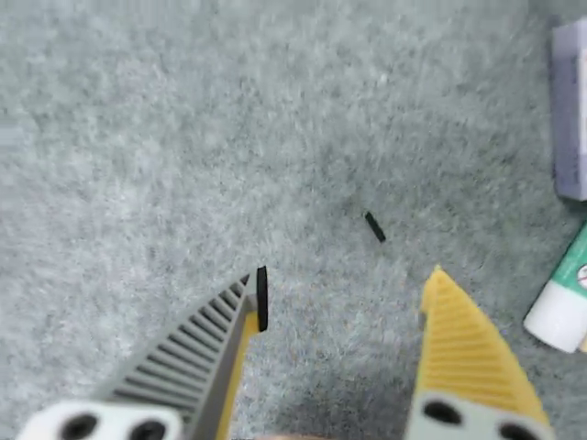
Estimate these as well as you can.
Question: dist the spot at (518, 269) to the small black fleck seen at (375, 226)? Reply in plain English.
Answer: Taking depth into account, the spot at (518, 269) and the small black fleck seen at (375, 226) are 6.1 centimetres apart.

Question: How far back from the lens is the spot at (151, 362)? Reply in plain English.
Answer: The spot at (151, 362) is at a depth of 8.9 centimetres.

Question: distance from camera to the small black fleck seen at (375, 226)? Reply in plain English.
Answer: Along the camera's viewing axis, the small black fleck seen at (375, 226) is 16.3 centimetres out.

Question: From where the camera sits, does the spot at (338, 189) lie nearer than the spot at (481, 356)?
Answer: no

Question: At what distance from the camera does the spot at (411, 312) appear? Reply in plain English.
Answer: In this image, the depth of the spot at (411, 312) is roughly 17.3 centimetres.

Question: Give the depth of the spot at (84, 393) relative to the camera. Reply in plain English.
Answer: Judging by eye, the spot at (84, 393) is 17.8 centimetres from the camera.

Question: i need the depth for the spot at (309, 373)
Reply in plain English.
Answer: The estimated depth of the spot at (309, 373) from the camera is 17.9 centimetres.

